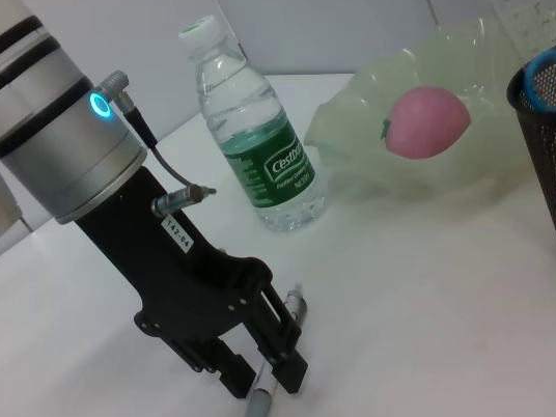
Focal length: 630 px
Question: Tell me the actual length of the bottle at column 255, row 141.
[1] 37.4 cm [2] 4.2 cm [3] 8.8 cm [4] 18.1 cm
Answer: 4

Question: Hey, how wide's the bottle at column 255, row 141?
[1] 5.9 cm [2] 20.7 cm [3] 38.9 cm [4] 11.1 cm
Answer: 1

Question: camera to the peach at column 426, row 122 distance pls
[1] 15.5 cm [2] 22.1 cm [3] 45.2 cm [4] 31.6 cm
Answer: 3

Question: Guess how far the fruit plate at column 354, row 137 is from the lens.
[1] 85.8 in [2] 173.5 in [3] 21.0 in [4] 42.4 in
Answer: 3

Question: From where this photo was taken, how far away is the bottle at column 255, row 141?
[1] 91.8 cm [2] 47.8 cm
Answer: 2

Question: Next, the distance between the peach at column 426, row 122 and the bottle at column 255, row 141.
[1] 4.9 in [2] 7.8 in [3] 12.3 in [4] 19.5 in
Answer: 1

